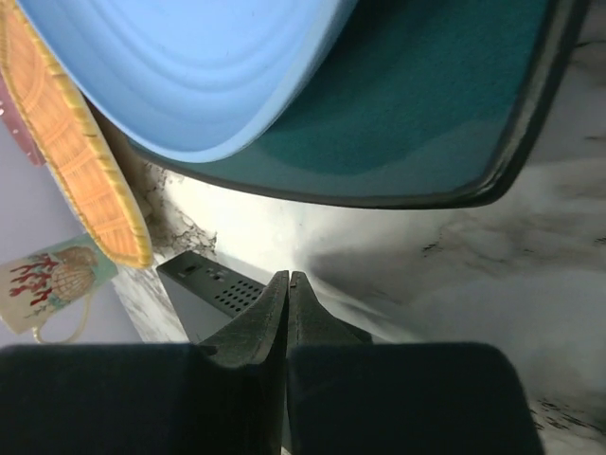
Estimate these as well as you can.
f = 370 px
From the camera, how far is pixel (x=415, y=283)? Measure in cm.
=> About 11.4 centimetres.
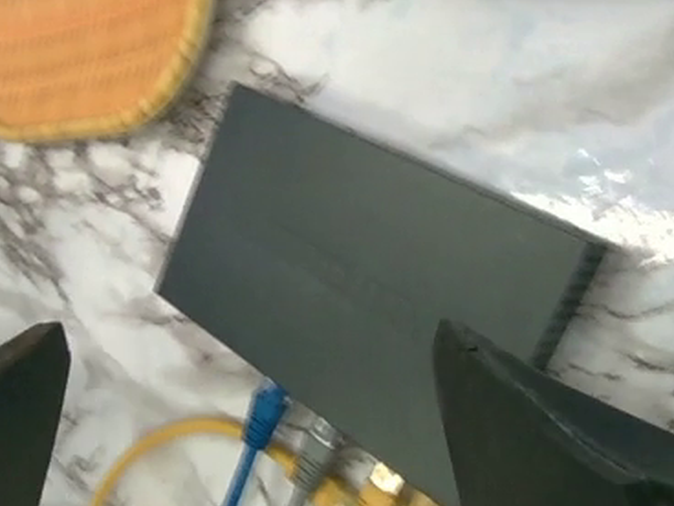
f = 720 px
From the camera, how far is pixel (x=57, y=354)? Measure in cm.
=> About 14.2 centimetres.
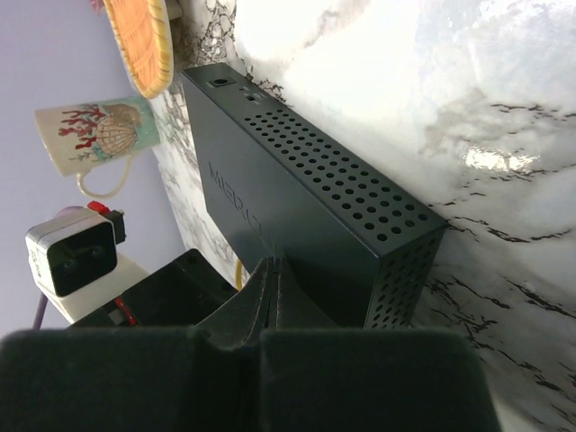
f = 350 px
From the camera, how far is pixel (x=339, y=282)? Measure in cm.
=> About 10.9 centimetres.
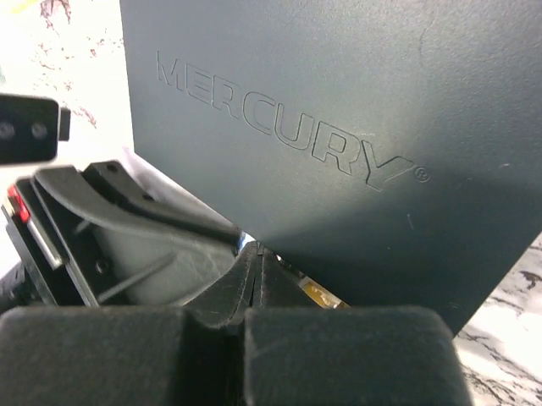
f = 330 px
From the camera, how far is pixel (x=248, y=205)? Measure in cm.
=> About 12.5 centimetres.
